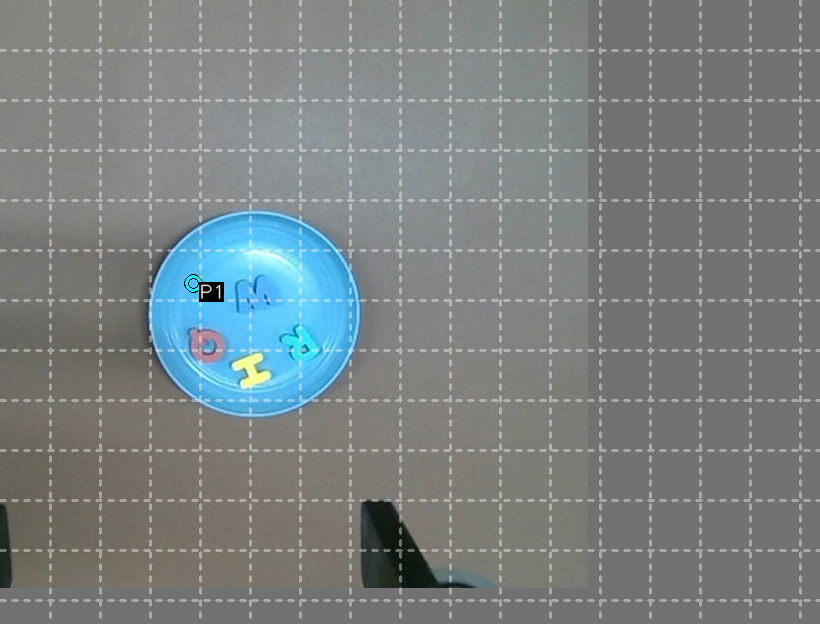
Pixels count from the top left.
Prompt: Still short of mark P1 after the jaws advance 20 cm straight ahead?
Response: yep

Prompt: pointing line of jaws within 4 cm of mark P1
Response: yep

